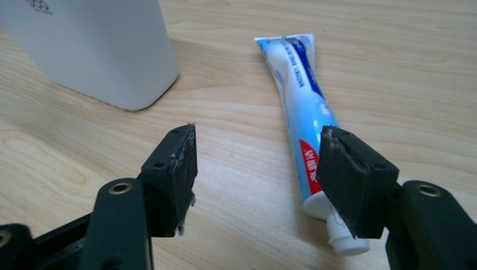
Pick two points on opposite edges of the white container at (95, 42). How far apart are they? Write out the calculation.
Physical size: about 13.3 cm
Opposite edges: (28, 55), (173, 55)
Size in pixels = 173 - 28 = 145 px
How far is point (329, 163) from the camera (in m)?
0.094
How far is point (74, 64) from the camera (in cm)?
19.4
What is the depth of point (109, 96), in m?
0.209
